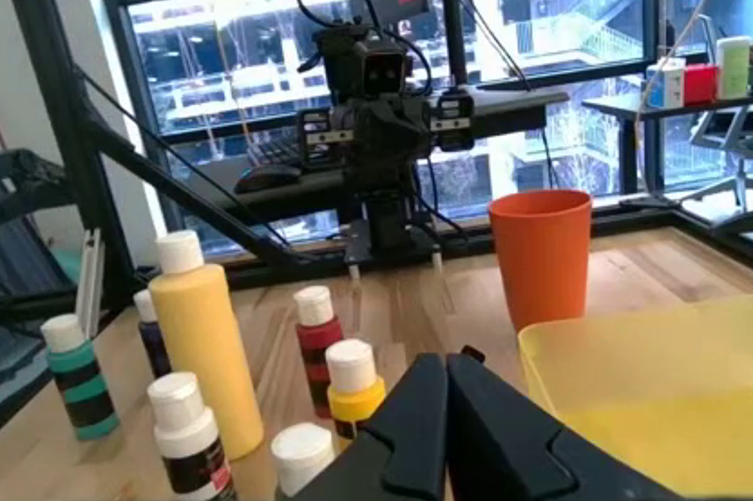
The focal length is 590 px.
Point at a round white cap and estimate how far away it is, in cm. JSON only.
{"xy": [350, 353], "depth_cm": 33.2}
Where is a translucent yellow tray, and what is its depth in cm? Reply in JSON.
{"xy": [732, 391], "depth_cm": 40.6}
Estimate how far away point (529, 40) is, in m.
3.556
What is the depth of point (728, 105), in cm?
225.3
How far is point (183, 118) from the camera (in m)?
3.626
